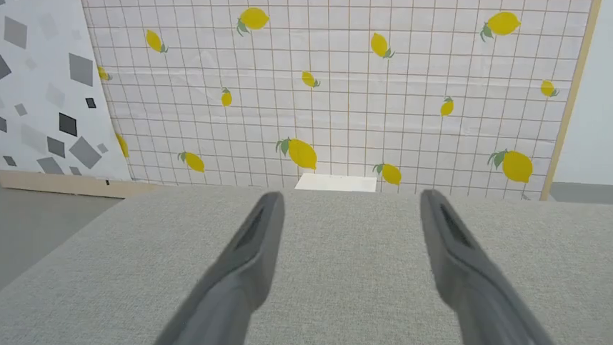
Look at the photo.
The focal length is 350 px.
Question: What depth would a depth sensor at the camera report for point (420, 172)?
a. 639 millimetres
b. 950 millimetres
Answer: b. 950 millimetres

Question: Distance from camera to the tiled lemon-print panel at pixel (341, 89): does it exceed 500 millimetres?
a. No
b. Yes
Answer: b. Yes

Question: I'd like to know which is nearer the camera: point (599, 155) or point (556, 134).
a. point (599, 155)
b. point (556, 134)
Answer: b. point (556, 134)

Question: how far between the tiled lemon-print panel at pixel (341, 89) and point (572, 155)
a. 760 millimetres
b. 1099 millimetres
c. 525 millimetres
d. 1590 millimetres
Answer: a. 760 millimetres

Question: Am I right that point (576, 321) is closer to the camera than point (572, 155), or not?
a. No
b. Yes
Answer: b. Yes

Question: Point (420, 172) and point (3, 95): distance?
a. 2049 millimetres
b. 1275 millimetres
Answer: b. 1275 millimetres

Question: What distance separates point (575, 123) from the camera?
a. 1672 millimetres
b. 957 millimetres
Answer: b. 957 millimetres

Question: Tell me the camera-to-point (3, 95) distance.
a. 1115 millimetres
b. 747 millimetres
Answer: a. 1115 millimetres

